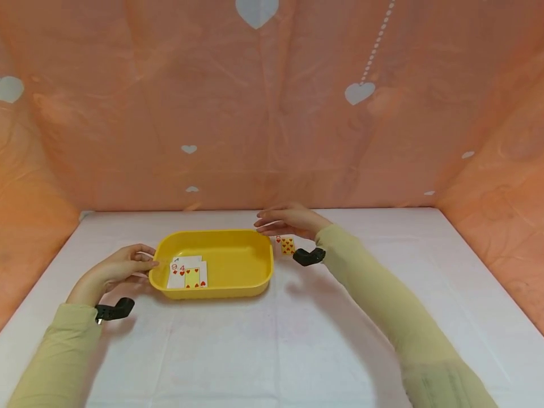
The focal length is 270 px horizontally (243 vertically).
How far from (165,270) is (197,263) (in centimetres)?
7.0

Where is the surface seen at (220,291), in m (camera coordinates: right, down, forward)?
(-0.106, 0.201, 0.549)

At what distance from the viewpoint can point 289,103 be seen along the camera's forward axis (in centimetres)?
49.0

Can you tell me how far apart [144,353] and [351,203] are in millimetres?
615

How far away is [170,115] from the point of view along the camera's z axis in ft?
1.609

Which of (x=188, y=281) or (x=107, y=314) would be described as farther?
(x=188, y=281)

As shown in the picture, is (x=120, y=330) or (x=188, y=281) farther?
(x=188, y=281)

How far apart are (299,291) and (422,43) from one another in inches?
21.32

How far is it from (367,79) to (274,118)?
18.3 centimetres

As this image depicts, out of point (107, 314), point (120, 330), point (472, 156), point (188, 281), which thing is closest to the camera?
point (107, 314)

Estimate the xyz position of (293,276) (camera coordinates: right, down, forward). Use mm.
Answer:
(49, 182, 605)

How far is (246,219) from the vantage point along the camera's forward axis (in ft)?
2.652

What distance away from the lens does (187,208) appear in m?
0.743

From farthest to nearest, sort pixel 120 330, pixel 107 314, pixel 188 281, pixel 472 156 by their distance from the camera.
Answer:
pixel 472 156 > pixel 188 281 > pixel 120 330 > pixel 107 314

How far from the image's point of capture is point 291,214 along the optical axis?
1.666 feet

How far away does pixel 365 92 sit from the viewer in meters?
0.509

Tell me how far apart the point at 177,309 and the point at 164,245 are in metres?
0.148

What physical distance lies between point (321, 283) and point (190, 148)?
0.431 meters

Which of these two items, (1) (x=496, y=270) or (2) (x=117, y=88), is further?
(1) (x=496, y=270)

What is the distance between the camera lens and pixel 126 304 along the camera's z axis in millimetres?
453

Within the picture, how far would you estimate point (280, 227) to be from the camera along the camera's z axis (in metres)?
0.562

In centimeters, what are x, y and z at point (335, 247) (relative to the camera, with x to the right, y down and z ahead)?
(10.5, 8.0, 44.7)

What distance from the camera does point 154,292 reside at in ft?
1.795
